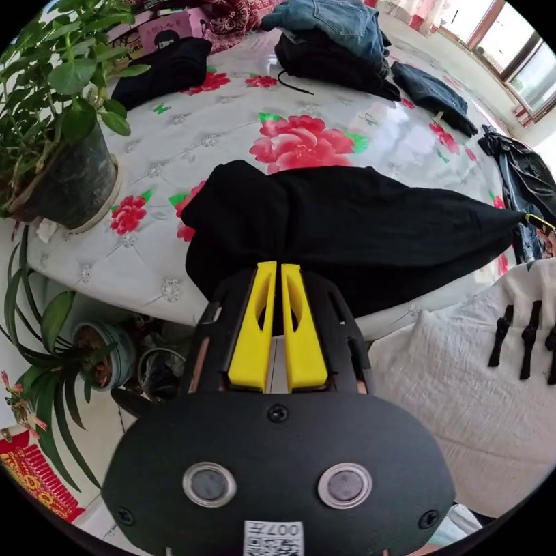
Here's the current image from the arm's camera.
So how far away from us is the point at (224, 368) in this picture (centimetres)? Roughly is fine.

7 centimetres or so.

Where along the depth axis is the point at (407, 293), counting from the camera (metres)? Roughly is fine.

Close to 0.24 metres.

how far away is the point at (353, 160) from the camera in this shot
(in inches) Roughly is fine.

Around 11 inches.

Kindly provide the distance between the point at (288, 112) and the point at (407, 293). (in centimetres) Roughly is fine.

Roughly 38 centimetres.

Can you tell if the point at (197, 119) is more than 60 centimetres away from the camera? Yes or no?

no

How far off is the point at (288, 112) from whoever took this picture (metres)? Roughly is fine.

0.28 metres, roughly.

